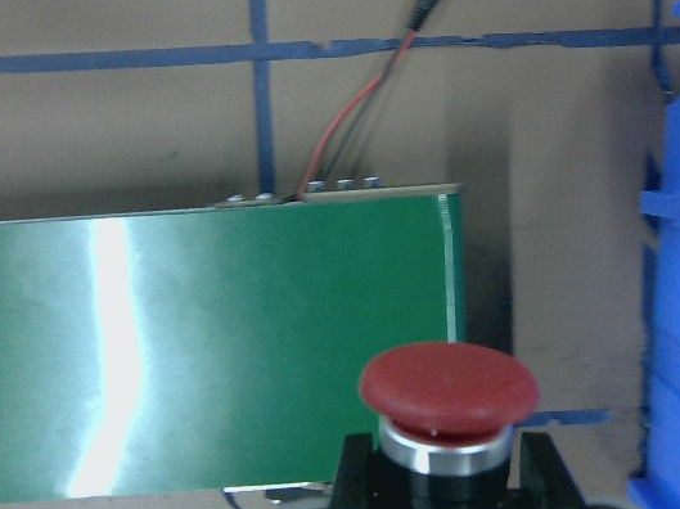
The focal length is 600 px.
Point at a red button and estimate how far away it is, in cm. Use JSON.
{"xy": [455, 392], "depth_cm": 13.2}
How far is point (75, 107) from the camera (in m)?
0.360
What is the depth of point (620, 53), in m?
0.358
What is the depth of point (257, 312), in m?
0.312
